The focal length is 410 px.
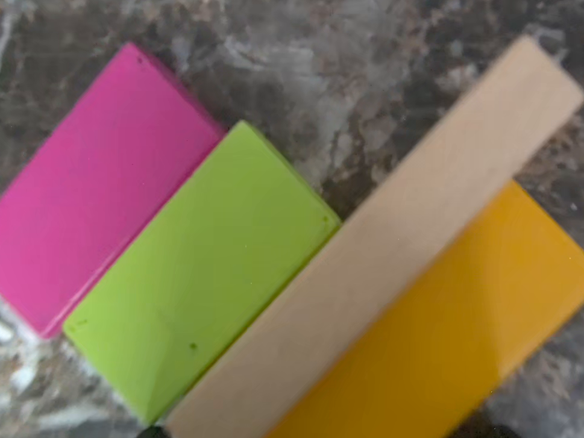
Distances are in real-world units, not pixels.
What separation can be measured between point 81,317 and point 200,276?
0.03m

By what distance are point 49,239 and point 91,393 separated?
0.04m

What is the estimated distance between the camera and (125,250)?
93mm

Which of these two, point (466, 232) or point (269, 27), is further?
point (269, 27)

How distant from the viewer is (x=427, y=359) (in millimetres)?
83

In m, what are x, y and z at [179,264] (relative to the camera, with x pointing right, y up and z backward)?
(-0.024, -0.009, -0.090)

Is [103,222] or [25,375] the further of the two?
[25,375]

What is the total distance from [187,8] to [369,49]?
0.05 metres

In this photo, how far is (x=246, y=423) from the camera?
0.08m

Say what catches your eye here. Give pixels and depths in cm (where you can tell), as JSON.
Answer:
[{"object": "amber block", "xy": [427, 341], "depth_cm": 8.3}, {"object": "tan block", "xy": [383, 229]}]

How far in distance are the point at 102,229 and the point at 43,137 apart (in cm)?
3.7

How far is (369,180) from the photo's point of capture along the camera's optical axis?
0.10 meters

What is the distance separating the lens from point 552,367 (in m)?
0.09

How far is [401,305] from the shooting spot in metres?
0.08

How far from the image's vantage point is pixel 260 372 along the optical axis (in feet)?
0.27

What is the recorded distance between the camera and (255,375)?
3.29 inches

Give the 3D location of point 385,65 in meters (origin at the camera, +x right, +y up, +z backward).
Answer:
(0.023, 0.034, -0.096)
